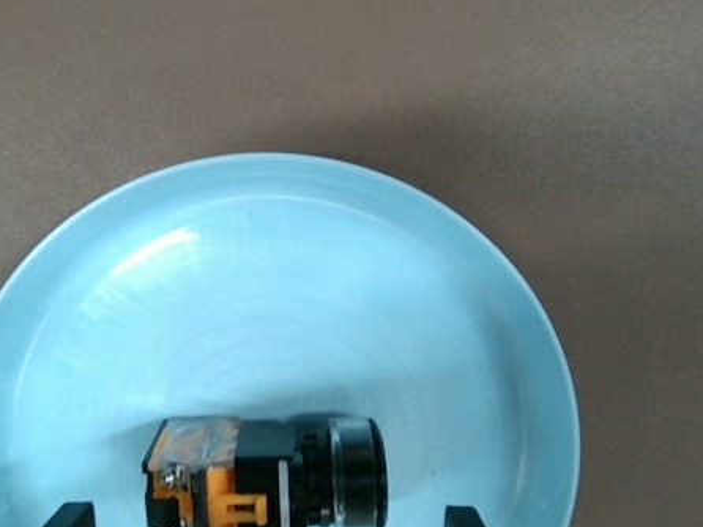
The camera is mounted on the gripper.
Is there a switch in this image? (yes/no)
Yes.
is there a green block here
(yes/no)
No.
